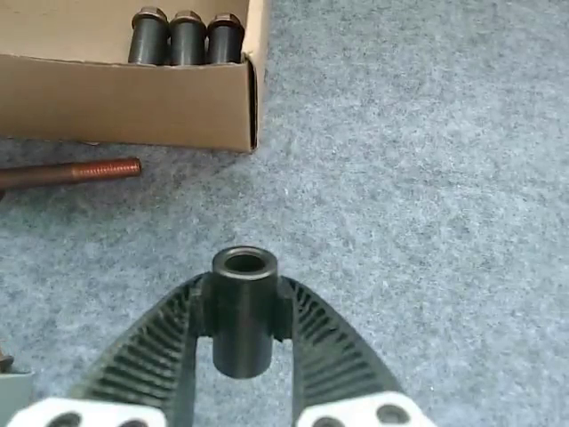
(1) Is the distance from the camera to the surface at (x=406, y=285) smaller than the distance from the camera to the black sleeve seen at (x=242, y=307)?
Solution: No
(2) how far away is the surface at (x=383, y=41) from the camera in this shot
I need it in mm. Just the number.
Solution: 233
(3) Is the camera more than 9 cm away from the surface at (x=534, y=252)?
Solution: Yes
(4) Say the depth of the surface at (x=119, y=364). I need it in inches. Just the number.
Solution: 3
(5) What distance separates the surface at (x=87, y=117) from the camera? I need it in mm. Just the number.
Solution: 177
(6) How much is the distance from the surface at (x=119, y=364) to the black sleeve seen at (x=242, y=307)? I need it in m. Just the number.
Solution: 0.03
